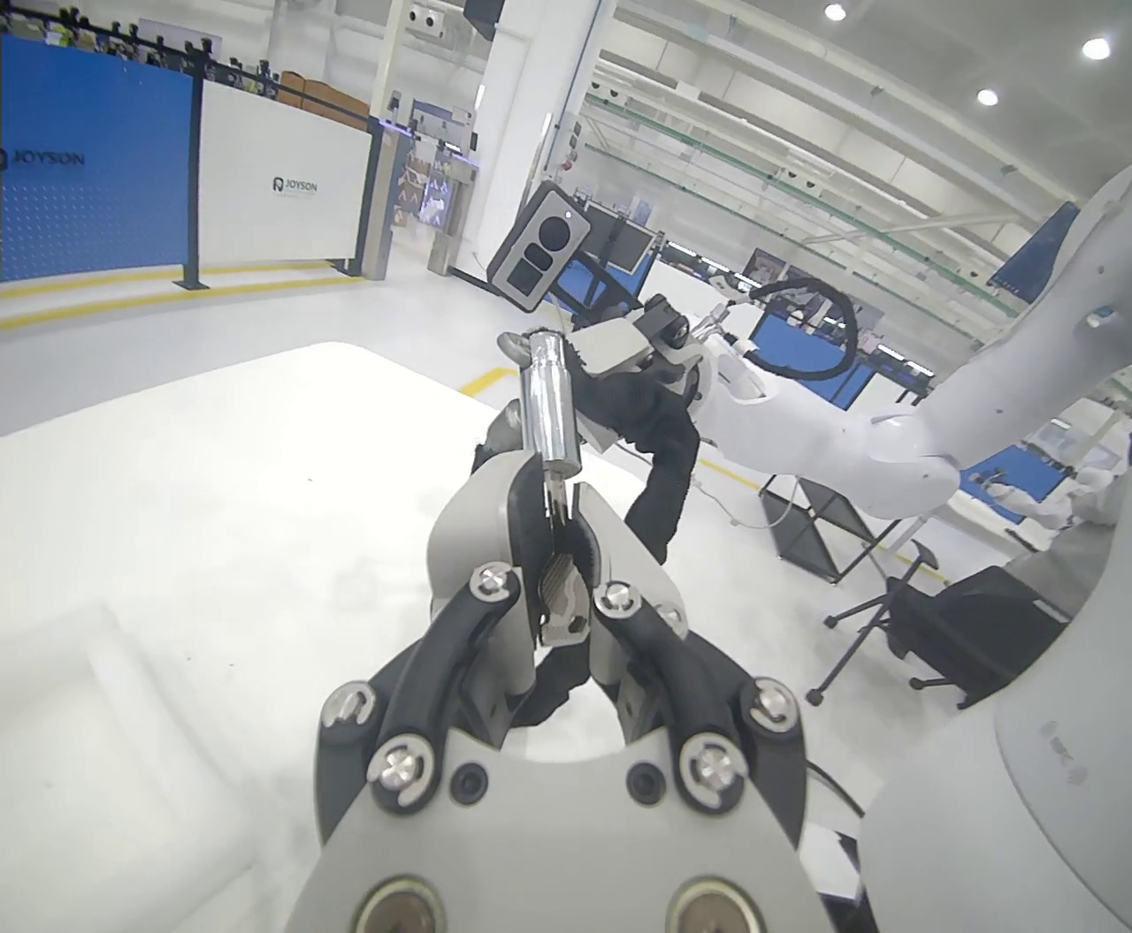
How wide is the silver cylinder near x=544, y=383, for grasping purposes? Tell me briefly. Width-wise, the silver cylinder near x=544, y=383 comes in at 1.7 cm.
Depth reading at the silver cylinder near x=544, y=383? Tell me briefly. From the viewpoint of this photo, the silver cylinder near x=544, y=383 is 14.0 cm away.
